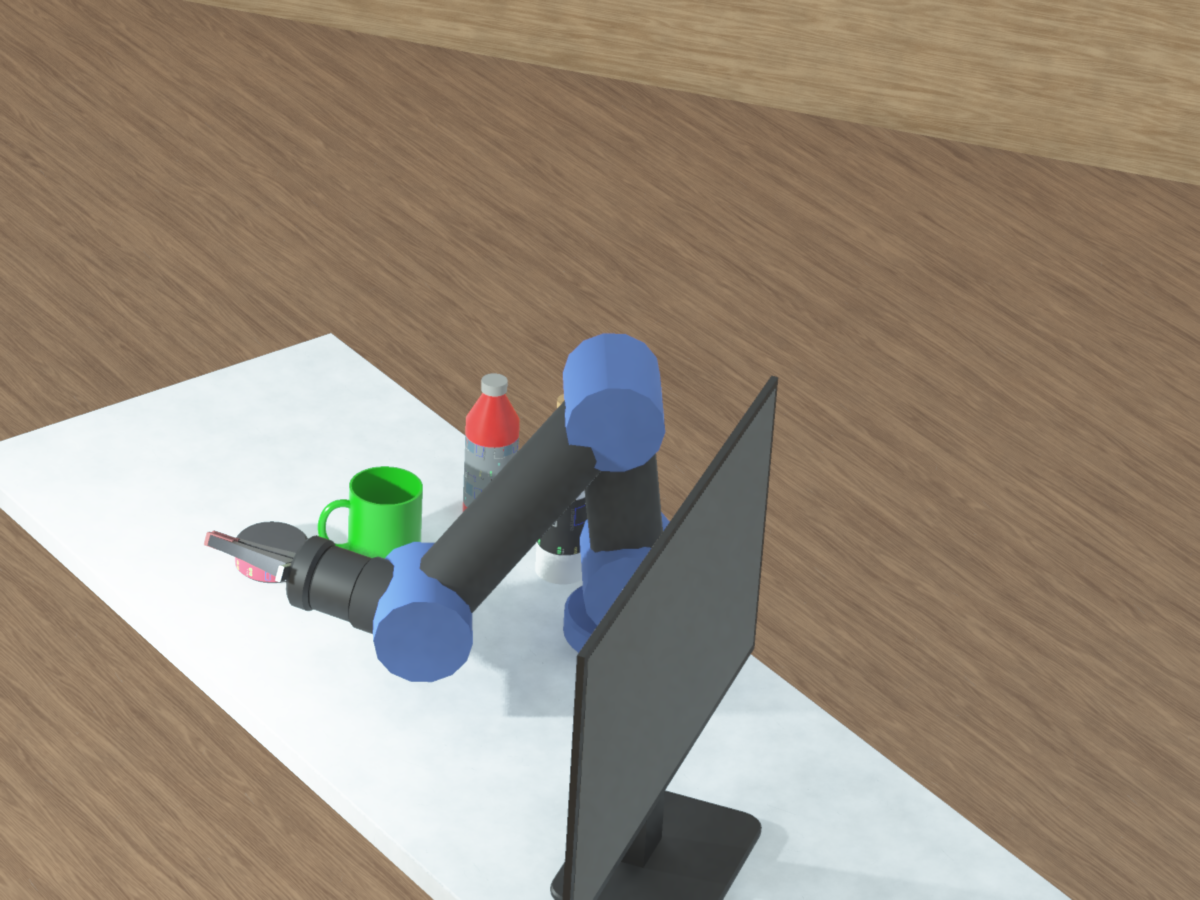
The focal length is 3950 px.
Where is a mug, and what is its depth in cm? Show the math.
Pixel: (380, 511)
Endpoints: (370, 468), (370, 556)
Size in pixels = 556 - 468 = 88 px
Real size ≈ 10.7 cm
Depth = focal length × real size / size in pixels = 3950 × 10.7 / 88 = 480.3 cm
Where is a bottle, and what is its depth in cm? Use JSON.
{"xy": [489, 437], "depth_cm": 459.5}
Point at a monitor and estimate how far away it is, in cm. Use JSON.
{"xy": [670, 691], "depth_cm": 400.1}
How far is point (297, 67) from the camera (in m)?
7.212
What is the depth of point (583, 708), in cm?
371.0
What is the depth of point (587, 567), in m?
4.395
